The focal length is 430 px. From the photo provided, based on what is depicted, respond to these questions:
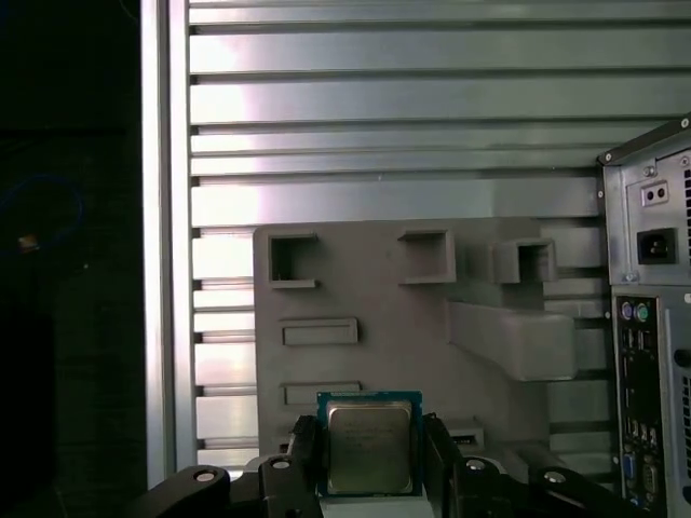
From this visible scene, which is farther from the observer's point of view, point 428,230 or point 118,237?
point 118,237

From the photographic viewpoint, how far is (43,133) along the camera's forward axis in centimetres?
112.9

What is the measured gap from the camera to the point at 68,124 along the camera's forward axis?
3.767ft

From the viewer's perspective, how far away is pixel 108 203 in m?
1.163

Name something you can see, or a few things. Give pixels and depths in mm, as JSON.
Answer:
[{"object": "tray", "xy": [378, 285], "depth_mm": 320}, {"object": "cpu", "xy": [367, 447], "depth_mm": 144}]

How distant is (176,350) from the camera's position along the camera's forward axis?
32.1 centimetres

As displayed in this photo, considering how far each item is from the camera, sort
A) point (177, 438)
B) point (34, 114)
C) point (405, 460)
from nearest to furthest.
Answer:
point (405, 460), point (177, 438), point (34, 114)

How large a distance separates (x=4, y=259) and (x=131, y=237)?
351 millimetres

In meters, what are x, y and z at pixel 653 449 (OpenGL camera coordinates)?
(0.206, -0.124, -0.282)

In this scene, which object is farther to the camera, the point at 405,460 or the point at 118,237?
the point at 118,237

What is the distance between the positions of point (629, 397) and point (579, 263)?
4.05 inches

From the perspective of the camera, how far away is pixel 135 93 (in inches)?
45.56

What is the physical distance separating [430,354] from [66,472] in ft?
4.078

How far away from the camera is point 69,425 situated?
1.135 m

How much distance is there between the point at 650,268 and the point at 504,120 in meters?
0.152

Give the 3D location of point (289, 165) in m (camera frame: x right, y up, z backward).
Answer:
(-0.043, 0.076, -0.329)

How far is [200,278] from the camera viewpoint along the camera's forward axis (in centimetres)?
32.4

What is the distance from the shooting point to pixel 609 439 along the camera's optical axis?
1.076 feet
